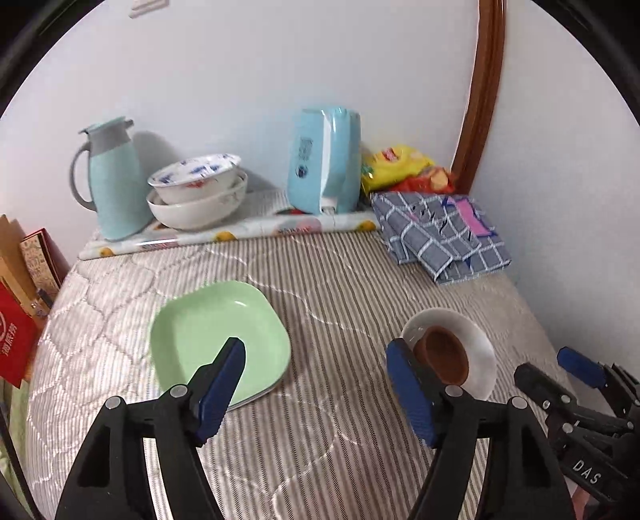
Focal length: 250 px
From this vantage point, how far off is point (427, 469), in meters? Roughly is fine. Point (427, 469) sits about 0.18 meters away.
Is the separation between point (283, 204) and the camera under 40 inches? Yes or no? yes
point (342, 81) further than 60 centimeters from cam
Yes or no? no
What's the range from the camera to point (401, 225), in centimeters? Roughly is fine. About 38 centimeters.
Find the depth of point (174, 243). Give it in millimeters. Somewhere near 370 millimeters.
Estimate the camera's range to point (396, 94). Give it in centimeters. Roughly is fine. It's about 44 centimeters away.
